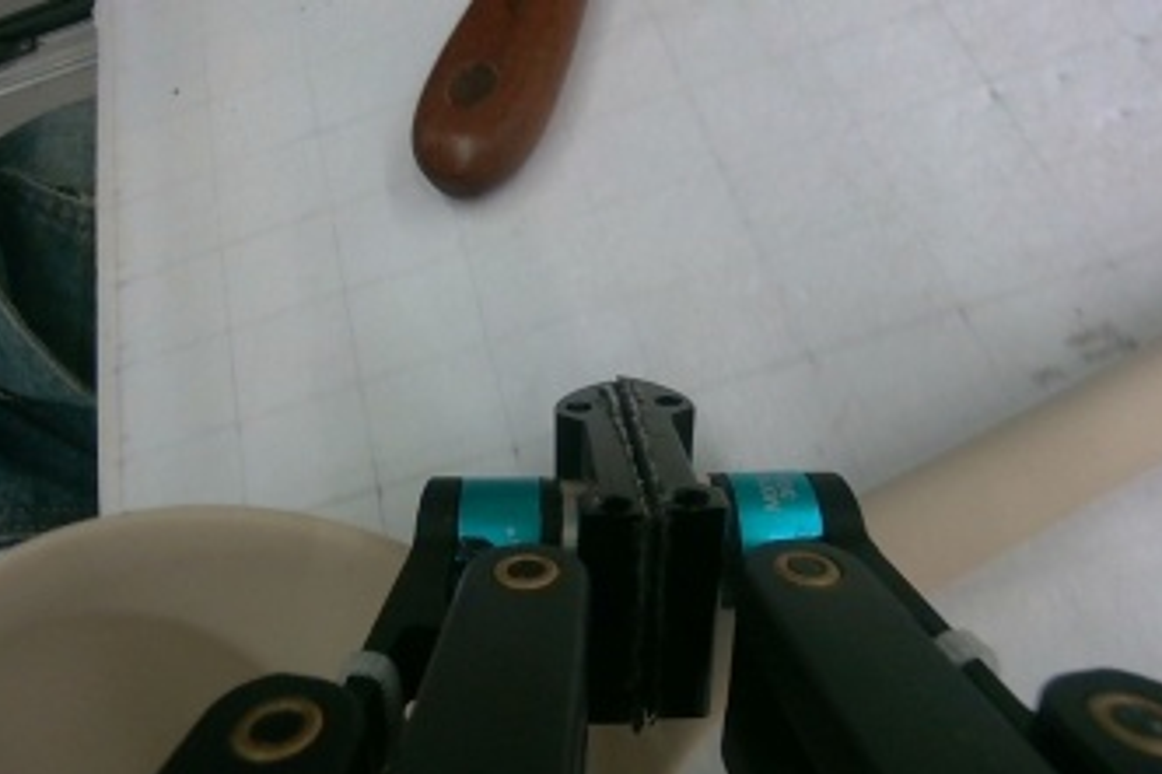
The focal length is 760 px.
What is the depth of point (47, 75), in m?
1.22
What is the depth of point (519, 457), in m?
0.12
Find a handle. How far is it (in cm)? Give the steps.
Location: (491, 96)
Edge pixels: (434, 65), (551, 112)
Apparent span = √((551 - 434)² + (112 - 65)²) = 126 px
Physical span ≈ 2.3 cm
Distance = focal length · physical span / apparent span = 760 · 2.3 / 126 = 13.9 cm
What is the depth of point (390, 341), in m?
0.14
